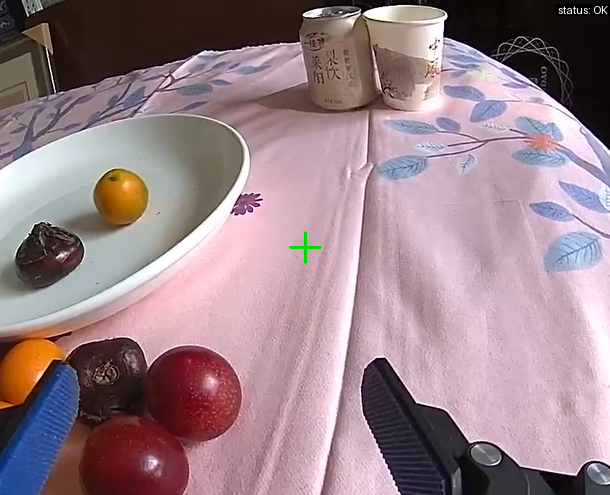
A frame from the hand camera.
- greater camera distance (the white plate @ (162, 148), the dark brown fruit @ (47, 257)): The white plate
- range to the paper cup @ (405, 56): 34 centimeters
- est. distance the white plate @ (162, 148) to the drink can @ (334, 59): 17 centimeters
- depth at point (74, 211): 31 centimeters
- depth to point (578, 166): 26 centimeters
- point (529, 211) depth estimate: 24 centimeters
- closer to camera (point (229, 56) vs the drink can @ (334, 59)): The drink can @ (334, 59)
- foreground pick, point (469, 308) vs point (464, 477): Point (464, 477)
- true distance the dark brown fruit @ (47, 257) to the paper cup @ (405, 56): 31 centimeters
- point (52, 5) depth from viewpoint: 100 centimeters
